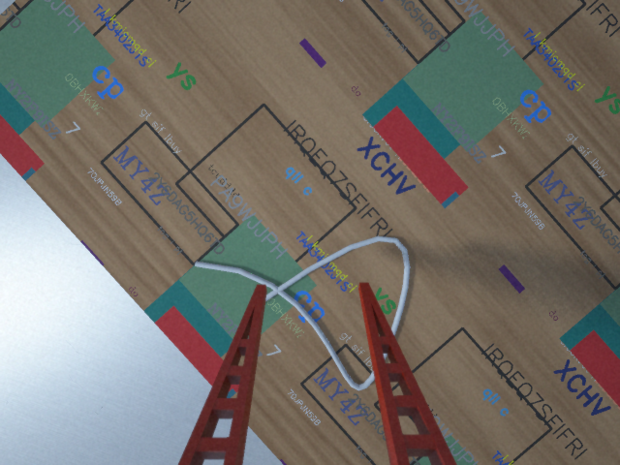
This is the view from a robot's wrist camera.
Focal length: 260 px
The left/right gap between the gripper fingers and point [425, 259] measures 0.066 m to the right.
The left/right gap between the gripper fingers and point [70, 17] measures 0.137 m to the left.
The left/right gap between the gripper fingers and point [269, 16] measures 0.023 m to the left.
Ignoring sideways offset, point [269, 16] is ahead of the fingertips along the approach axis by 0.120 m.
